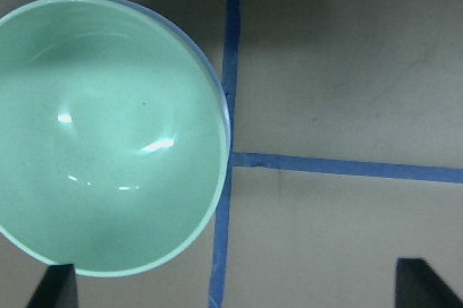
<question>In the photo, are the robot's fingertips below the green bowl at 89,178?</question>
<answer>Yes.</answer>
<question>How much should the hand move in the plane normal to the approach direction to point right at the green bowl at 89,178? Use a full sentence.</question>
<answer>The alignment correction needed for the green bowl at 89,178 in the tool frame is 8.1 cm to the left and 2.4 cm down.</answer>
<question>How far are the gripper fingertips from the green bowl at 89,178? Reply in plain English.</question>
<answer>Straight-line range from the fingertips to the green bowl at 89,178: 19.9 cm.</answer>
